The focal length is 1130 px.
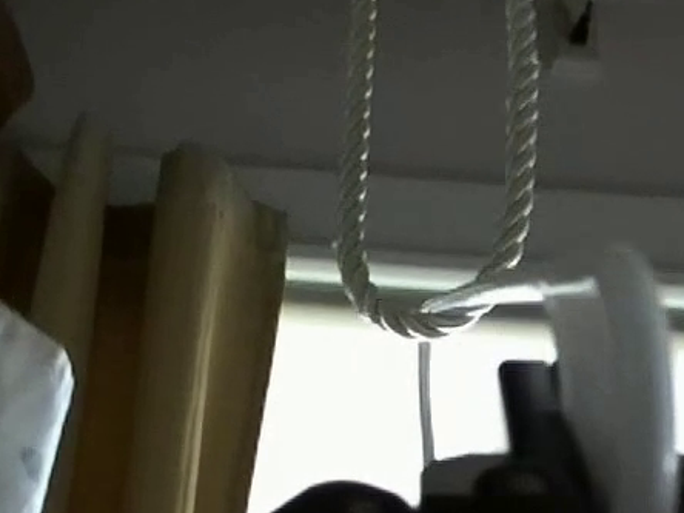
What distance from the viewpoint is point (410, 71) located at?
5.547ft

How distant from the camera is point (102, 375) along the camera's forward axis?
1253 millimetres

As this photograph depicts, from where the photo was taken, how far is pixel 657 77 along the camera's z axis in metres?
1.720

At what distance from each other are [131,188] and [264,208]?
7.39 inches

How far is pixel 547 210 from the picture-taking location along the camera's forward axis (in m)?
1.580

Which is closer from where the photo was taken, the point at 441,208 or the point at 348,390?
the point at 348,390

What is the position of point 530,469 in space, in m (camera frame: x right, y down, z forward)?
(0.022, 0.025, 0.131)

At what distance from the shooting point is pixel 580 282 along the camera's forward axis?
0.465 feet

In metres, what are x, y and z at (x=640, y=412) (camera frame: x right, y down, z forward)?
(0.034, 0.018, 0.128)

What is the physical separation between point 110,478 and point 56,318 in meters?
0.181

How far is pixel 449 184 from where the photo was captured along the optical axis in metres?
1.564

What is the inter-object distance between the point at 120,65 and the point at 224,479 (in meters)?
0.722

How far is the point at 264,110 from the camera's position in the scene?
65.00 inches

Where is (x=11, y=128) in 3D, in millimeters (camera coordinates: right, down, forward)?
(-425, -164, 1467)

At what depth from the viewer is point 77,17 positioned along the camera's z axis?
173.9cm

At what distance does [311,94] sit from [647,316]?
5.112ft

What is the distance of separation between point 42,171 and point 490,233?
1.926 ft

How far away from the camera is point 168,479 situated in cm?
116.8

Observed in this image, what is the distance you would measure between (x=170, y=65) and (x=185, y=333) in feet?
1.919
